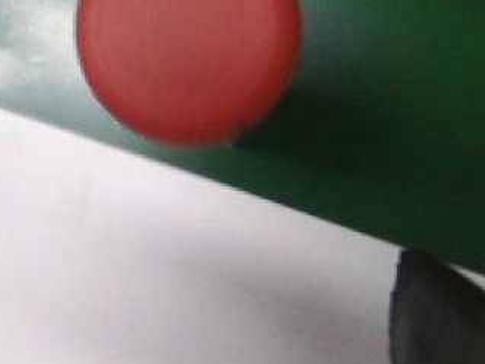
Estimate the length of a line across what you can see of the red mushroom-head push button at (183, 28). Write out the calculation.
Physical size ≈ 2.7 cm
Opposite edges: (76, 28), (302, 28)
Size in pixels = 302 − 76 = 226 px
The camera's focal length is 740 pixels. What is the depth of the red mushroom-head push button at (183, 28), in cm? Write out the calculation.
Distance from the camera = focal length × physical size ÷ size in pixels = 740 × 2.7 ÷ 226 = 8.8 cm
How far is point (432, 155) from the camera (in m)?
0.190
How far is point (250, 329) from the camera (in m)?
0.259
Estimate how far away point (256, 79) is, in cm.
8.6
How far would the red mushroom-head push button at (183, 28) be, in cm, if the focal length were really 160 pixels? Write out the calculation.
Distance from the camera = focal length × physical size ÷ size in pixels = 160 × 2.7 ÷ 226 = 1.9 cm
